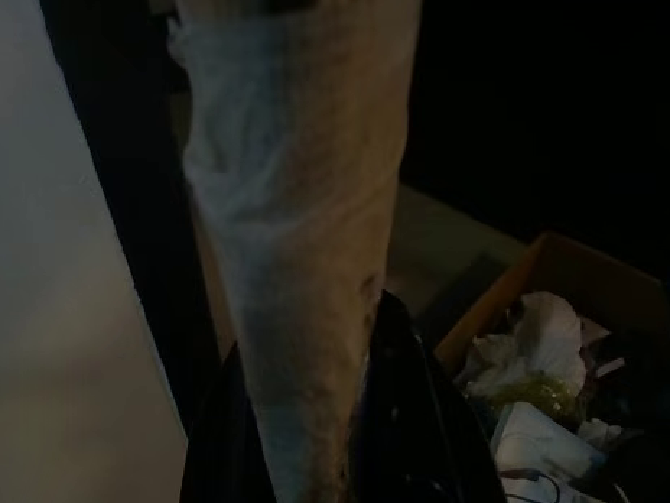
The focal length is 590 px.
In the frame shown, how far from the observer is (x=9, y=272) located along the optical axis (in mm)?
233

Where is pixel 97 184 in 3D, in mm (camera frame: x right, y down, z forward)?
(-92, -26, 223)

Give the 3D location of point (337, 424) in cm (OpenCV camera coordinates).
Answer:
(0.0, 1.9, 6.4)

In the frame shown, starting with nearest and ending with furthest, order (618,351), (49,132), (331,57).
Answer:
(331,57)
(49,132)
(618,351)

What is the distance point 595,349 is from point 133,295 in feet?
2.250

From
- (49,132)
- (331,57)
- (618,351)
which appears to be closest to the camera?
(331,57)

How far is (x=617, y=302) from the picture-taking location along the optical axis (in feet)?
2.675

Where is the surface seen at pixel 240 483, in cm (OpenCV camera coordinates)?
(-1.1, 2.6, 6.6)

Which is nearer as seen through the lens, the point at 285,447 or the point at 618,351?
the point at 285,447

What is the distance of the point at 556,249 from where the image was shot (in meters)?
0.835

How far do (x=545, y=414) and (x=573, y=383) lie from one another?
67 mm

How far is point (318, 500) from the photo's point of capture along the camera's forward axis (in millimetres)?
68

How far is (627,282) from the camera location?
796 millimetres

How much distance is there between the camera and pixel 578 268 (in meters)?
0.828

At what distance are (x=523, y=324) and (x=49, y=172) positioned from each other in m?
0.680

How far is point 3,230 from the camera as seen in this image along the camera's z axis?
21.9cm

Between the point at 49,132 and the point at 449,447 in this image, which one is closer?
the point at 449,447

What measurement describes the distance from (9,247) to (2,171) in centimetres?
3.7

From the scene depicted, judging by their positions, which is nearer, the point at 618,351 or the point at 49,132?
the point at 49,132

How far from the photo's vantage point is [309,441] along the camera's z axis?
0.064m

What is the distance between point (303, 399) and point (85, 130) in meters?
0.178

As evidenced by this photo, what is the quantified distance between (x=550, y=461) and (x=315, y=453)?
651mm

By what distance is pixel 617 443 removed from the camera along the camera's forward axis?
67.8cm
